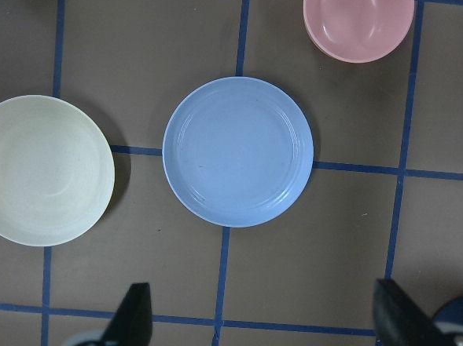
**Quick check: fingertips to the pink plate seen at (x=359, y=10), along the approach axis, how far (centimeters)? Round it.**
35

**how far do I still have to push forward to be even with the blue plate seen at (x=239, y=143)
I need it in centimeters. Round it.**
35

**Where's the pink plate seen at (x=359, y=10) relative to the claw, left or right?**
right

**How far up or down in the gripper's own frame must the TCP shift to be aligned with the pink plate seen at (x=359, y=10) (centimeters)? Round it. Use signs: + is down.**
-22

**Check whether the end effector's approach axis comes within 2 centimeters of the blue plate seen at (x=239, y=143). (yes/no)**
no

